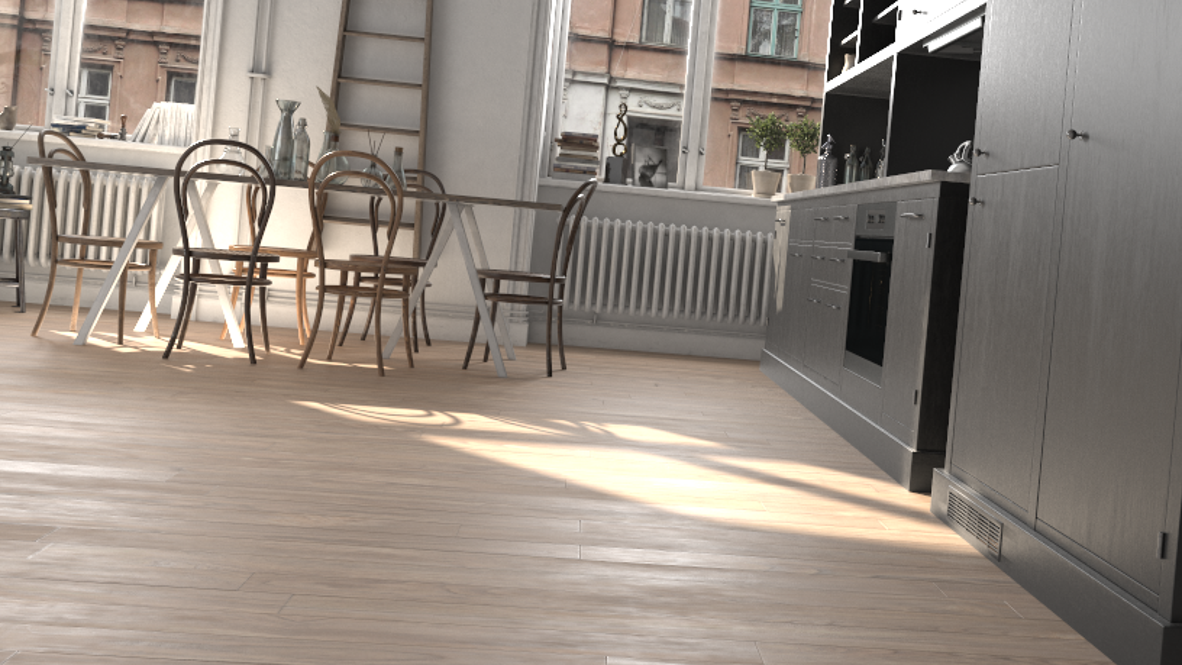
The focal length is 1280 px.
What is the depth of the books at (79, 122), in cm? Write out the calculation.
Opposite edges: (50, 122), (107, 122)
Physical size: about 31.8 cm
Size in pixels = 107 - 50 = 57 px
Depth = focal length * physical size / size in pixels = 1280 * 31.8 / 57 = 714.1 cm
